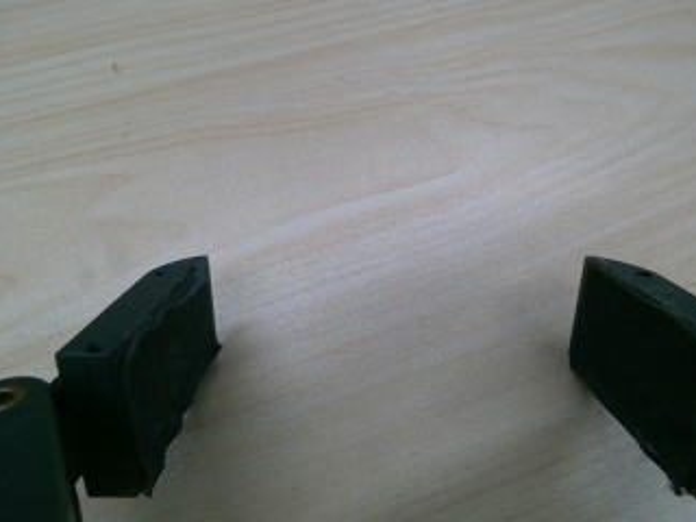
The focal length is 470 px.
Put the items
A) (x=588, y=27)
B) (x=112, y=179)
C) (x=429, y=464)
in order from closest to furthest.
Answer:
(x=429, y=464)
(x=112, y=179)
(x=588, y=27)

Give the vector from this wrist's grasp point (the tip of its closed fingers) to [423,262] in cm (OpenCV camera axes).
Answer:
(0.7, -0.7, 0.1)

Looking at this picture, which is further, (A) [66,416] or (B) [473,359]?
(B) [473,359]

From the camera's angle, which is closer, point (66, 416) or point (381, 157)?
point (66, 416)

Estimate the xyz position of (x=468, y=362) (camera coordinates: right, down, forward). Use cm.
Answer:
(2.6, 2.2, 10.3)

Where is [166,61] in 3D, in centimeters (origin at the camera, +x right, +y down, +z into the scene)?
(-5.7, -6.3, 14.8)

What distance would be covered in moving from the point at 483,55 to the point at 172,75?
0.320ft

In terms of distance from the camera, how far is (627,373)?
7.4 cm

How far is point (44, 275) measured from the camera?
113 mm

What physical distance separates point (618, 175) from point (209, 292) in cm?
11.0

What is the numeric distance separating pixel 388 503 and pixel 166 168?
0.325 feet

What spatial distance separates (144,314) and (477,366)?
2.69 inches

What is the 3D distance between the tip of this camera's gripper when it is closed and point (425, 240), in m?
0.016

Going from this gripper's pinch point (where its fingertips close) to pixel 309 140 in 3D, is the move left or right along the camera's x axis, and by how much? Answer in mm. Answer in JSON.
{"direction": "left", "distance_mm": 21}

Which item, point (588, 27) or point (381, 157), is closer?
point (381, 157)

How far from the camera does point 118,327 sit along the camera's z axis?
0.067 m

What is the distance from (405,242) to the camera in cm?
11.7

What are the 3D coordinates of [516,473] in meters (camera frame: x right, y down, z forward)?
(0.033, 0.042, 0.092)

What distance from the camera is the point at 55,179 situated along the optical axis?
0.416 ft

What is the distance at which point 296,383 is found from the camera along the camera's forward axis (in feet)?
0.330

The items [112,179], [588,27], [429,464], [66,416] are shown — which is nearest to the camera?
[66,416]

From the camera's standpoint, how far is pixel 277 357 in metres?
0.103

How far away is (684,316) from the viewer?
65 millimetres

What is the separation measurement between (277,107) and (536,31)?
0.089 metres

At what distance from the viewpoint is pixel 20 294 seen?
11.1 cm

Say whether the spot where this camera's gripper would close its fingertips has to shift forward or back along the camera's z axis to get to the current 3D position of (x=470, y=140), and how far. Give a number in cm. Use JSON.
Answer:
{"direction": "forward", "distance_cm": 1.9}

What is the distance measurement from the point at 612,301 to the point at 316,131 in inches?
3.50
